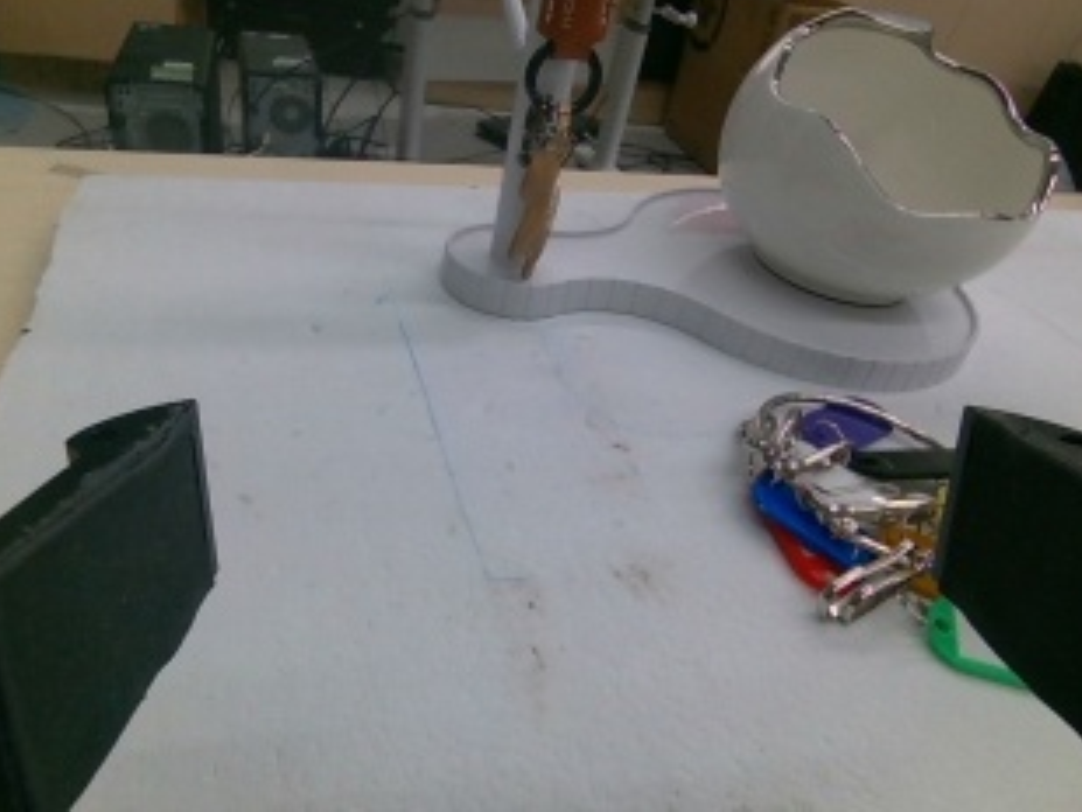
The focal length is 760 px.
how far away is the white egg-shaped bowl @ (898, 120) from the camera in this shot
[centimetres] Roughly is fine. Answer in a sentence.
From where the picture was taken, the white egg-shaped bowl @ (898, 120) is about 37 cm away.
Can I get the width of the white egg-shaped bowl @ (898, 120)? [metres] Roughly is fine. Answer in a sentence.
The span of the white egg-shaped bowl @ (898, 120) from edge to edge is 0.12 m.
